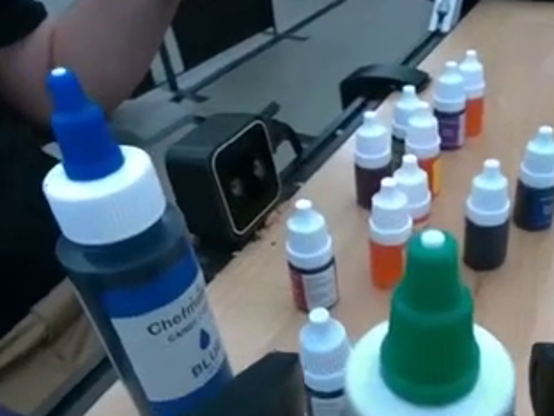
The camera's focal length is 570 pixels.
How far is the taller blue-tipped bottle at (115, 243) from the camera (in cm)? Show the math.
Physical span ≈ 3.2 cm
Edges: (66, 269), (178, 211)
Span in pixels = √((178 - 66)² + (269 - 211)²) = 126 px
Distance from the camera = focal length × physical span / span in pixels = 570 × 3.2 / 126 = 14.5 cm
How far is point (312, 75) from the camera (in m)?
2.54
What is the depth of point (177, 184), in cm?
25.1
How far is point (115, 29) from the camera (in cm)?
59.0
